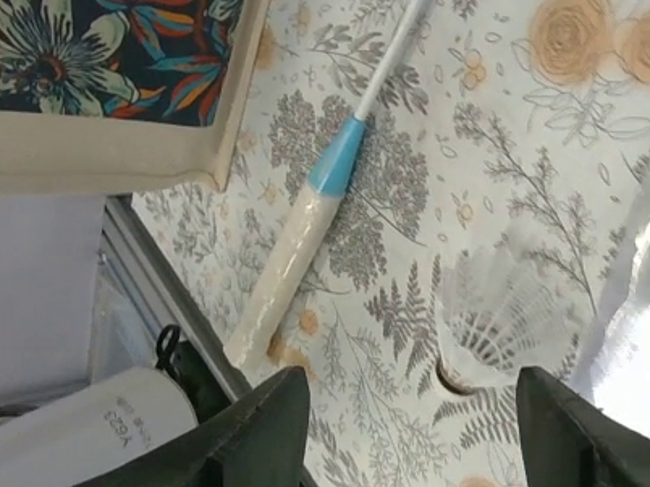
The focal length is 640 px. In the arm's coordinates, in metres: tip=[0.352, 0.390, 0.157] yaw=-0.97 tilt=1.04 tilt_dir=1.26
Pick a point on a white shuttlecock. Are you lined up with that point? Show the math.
White shuttlecock: pixel (503, 322)
Spot straight below the gripper: (613, 332)
Offset right in the picture ≈ -0.084 m
Offset up in the picture ≈ -0.011 m
Picture right, in the arm's axes = (cos(yaw), sin(yaw)) = (cos(-0.97), sin(-0.97)) = (0.565, -0.825)
Picture up, in the arm's axes = (-sin(yaw), cos(yaw)) = (0.825, 0.565)
Move = offset right · picture right + offset up · picture up = -0.084 · (0.565, -0.825) + (-0.011) · (0.825, 0.565) = (-0.057, 0.063) m
Goal = tip + move = (0.352, 0.390) + (-0.057, 0.063) = (0.295, 0.453) m
Length of the move = √((-0.057)² + 0.063²) = 0.085 m
Lined up (within 0.02 m)? 0.085 ≥ 0.02, so no
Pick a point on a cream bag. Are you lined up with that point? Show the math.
Cream bag: pixel (76, 42)
Spot straight below the gripper: (613, 332)
Offset right in the picture ≈ -0.293 m
Offset up in the picture ≈ 0.142 m
Picture right, in the arm's axes = (cos(yaw), sin(yaw)) = (cos(-0.97), sin(-0.97)) = (0.565, -0.825)
Picture up, in the arm's axes = (-sin(yaw), cos(yaw)) = (0.825, 0.565)
Move = offset right · picture right + offset up · picture up = -0.293 · (0.565, -0.825) + 0.142 · (0.825, 0.565) = (-0.048, 0.322) m
Goal = tip + move = (0.352, 0.390) + (-0.048, 0.322) = (0.304, 0.712) m
Length of the move = √((-0.048)² + 0.322²) = 0.326 m
Lined up (within 0.02 m)? 0.326 ≥ 0.02, so no
